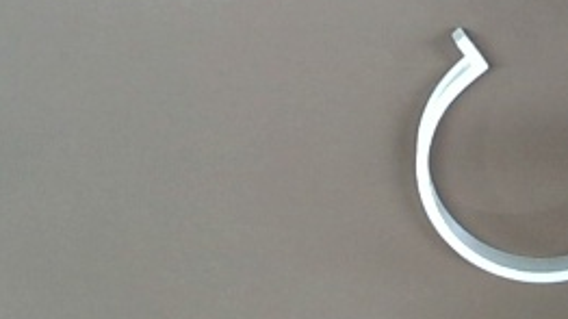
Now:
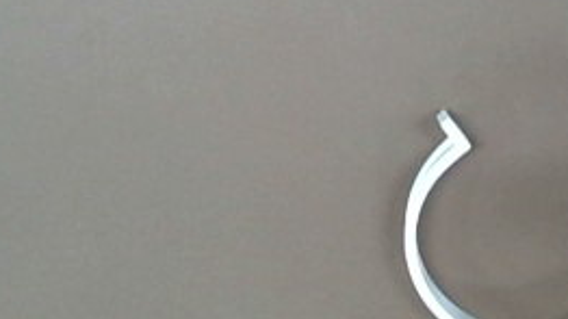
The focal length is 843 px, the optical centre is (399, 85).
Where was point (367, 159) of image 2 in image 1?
[377, 79]
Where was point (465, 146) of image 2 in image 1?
[482, 66]
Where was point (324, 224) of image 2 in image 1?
[331, 147]
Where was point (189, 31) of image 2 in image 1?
out of view
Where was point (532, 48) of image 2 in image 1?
out of view
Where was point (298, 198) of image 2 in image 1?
[304, 119]
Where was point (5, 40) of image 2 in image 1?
out of view
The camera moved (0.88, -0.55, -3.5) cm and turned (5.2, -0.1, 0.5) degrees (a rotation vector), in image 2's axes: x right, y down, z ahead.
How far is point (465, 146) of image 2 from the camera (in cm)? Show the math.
Match in image 1: (482, 66)
Lens distortion: small
Without the rotation = (482, 66) rotated by (-5.2, 0.1, -0.5) degrees = (484, 142)
Disparity in x = 484 − 465 = 19 px
Pixels from centre = 484 − 399 = 85 px
Depth = (focal length × move right − pixels from centre × move ahead) / disparity = (843 × 0.88 − 85 × (-3.5)) / 19 = (741.84 − (-297.5)) / 19 = 1039.34 / 19 = 54.7 cm
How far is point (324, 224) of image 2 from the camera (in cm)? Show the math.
Match in image 1: (331, 147)
Lens distortion: small
Without the rotation = (331, 147) rotated by (-5.2, 0.1, -0.5) degrees = (333, 225)
Disparity in x = 333 − 324 = 9 px, too small to triangulate
Depth by eye ≈ 58.5 cm
